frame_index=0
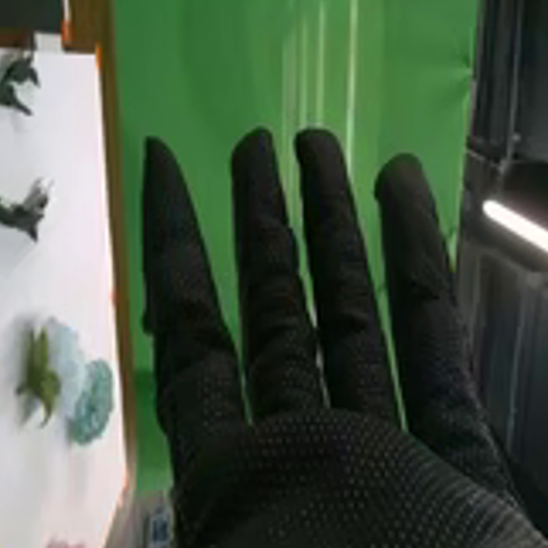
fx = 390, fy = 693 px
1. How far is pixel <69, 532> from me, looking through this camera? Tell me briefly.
Pixel <69, 532> sits about 39.2 centimeters away.
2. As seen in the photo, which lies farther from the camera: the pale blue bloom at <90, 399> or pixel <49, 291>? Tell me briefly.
The pale blue bloom at <90, 399>, I'd say.
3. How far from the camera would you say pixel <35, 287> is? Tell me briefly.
32.7 centimeters.
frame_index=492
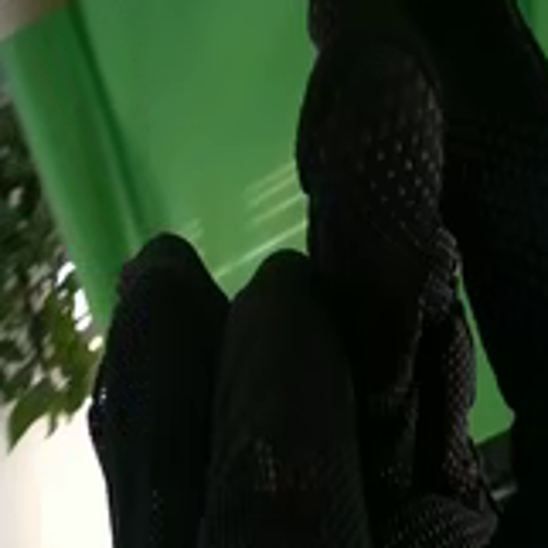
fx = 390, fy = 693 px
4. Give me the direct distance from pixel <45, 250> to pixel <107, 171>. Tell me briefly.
roughly 172.7 centimeters
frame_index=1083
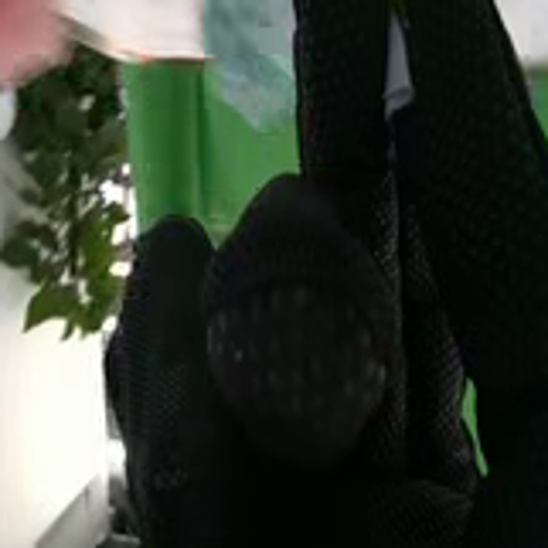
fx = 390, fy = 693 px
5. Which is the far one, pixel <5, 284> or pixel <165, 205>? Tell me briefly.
I'd go with pixel <5, 284>.
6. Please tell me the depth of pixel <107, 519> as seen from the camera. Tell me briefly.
The depth is 338.6 centimeters.
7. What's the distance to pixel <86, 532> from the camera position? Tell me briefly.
It's 319.9 centimeters away.
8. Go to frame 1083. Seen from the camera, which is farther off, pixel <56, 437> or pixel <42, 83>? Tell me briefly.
It would be pixel <56, 437>.
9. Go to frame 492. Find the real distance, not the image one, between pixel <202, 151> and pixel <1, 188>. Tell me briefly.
It's about 198.3 centimeters.
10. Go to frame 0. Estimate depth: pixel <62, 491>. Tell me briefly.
37.7 centimeters or so.
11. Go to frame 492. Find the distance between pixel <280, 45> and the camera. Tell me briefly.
The depth is 120.8 centimeters.
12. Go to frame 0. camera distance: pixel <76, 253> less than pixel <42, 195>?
no
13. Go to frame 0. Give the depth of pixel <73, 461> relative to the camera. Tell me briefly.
39.8 centimeters from the camera.
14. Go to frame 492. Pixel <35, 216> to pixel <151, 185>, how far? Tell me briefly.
~179.8 centimeters
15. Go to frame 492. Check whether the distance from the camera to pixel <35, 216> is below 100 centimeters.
no
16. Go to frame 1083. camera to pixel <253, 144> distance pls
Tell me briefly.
Approximately 128.4 centimeters.
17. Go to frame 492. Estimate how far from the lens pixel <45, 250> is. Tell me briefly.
It's about 282.2 centimeters away.
